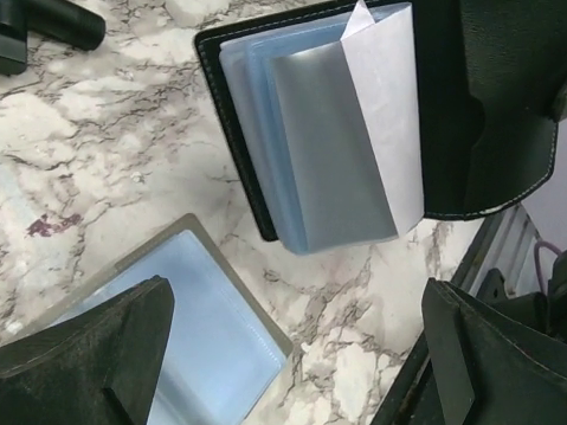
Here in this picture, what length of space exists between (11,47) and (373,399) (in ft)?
0.974

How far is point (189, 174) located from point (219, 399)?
5.29 inches

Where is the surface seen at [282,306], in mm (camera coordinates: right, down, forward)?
(0, 60, 298)

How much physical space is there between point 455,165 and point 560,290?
26.3 centimetres

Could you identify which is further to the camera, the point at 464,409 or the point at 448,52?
the point at 448,52

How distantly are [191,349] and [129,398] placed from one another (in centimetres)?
12.0

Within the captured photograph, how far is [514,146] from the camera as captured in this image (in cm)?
19.5

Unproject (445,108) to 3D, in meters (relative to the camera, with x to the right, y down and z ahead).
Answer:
(0.066, -0.042, 0.186)

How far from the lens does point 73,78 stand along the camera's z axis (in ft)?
0.869

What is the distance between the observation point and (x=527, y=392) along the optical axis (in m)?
0.074

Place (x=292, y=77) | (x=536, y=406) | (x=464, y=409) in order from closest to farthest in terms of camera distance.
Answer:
(x=536, y=406)
(x=464, y=409)
(x=292, y=77)

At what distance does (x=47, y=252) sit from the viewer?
0.217 meters

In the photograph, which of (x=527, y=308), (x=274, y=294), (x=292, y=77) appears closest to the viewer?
(x=292, y=77)

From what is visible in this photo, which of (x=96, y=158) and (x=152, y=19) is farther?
(x=152, y=19)

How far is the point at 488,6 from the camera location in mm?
164

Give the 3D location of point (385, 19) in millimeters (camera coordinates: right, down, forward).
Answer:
(34, -64, 155)

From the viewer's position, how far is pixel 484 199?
207mm

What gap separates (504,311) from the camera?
0.439m

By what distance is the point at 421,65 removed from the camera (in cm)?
17.8

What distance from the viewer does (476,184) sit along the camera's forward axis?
8.02 inches

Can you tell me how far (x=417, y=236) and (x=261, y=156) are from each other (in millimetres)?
311

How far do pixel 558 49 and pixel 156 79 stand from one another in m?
0.229

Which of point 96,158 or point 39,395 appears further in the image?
point 96,158
